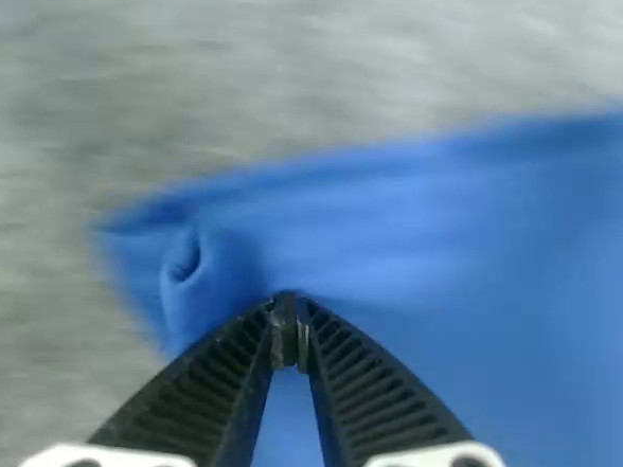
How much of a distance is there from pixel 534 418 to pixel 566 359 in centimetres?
2.4

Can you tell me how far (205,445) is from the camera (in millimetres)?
81

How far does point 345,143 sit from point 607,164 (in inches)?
3.16

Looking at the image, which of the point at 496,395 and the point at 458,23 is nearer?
the point at 458,23

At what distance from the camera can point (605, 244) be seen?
0.151 m

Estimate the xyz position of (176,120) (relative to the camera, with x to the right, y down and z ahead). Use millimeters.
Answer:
(-37, -31, 133)

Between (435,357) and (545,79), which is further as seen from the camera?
(435,357)

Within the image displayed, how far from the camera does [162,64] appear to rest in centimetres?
12.8

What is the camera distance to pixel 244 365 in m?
0.106

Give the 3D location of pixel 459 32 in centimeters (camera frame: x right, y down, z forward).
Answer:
(4.0, -5.5, 12.8)

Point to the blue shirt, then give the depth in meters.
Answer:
(456, 273), 0.148 meters

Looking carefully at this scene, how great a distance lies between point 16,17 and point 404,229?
118 mm

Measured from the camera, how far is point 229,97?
132 mm

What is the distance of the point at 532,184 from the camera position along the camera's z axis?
0.143 m

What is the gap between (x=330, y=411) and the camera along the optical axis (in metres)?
0.092

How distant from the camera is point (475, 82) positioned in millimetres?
133
